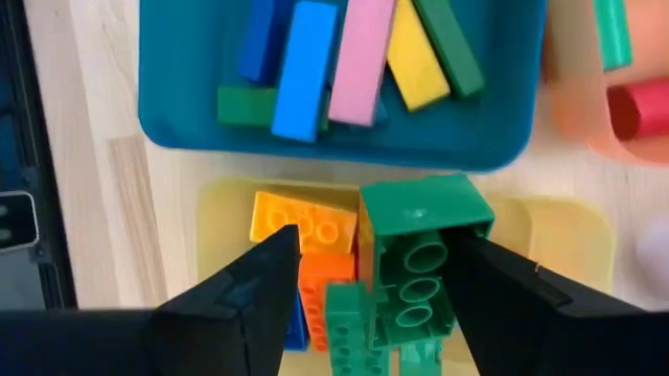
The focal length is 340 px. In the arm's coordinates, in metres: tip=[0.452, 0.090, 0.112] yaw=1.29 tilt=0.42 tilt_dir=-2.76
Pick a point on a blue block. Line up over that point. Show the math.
Blue block: pixel (303, 79)
Spot straight below the gripper: (369, 247)
Error right in the picture ≈ -0.048 m
Error up in the picture ≈ 0.076 m
Picture right, in the arm's axes = (cos(yaw), sin(yaw)) = (cos(1.29), sin(1.29)) = (0.277, 0.961)
Picture up, in the arm's axes = (-sin(yaw), cos(yaw)) = (-0.961, 0.277)
Move = error right × picture right + error up × picture up = -0.048 × (0.277, 0.961) + 0.076 × (-0.961, 0.277) = (-0.086, -0.025) m
New position = tip + move = (0.452, 0.090) + (-0.086, -0.025) = (0.366, 0.065) m
Length of the move = √((-0.086)² + (-0.025)²) = 0.090 m
Already lined up (within 0.02 m)? 0.090 ≥ 0.02, so no
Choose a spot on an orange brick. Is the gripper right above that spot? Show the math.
Orange brick: pixel (326, 224)
Spot straight below the gripper: (369, 247)
Error right in the picture ≈ -0.040 m
Error up in the picture ≈ -0.004 m
Picture right, in the arm's axes = (cos(yaw), sin(yaw)) = (cos(1.29), sin(1.29)) = (0.277, 0.961)
Picture up, in the arm's axes = (-sin(yaw), cos(yaw)) = (-0.961, 0.277)
Move = error right × picture right + error up × picture up = -0.040 × (0.277, 0.961) + (-0.004) × (-0.961, 0.277) = (-0.007, -0.040) m
New position = tip + move = (0.452, 0.090) + (-0.007, -0.040) = (0.445, 0.050) m
Length of the move = √((-0.007)² + (-0.040)²) = 0.041 m
Lined up (within 0.02 m)? 0.041 ≥ 0.02, so no
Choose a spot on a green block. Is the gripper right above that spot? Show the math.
Green block: pixel (458, 63)
Spot straight below the gripper: (369, 247)
Error right in the picture ≈ 0.032 m
Error up in the picture ≈ 0.082 m
Picture right, in the arm's axes = (cos(yaw), sin(yaw)) = (cos(1.29), sin(1.29)) = (0.277, 0.961)
Picture up, in the arm's axes = (-sin(yaw), cos(yaw)) = (-0.961, 0.277)
Move = error right × picture right + error up × picture up = 0.032 × (0.277, 0.961) + 0.082 × (-0.961, 0.277) = (-0.070, 0.053) m
New position = tip + move = (0.452, 0.090) + (-0.070, 0.053) = (0.382, 0.143) m
Length of the move = √((-0.070)² + 0.053²) = 0.088 m
Lined up (within 0.02 m)? 0.088 ≥ 0.02, so no
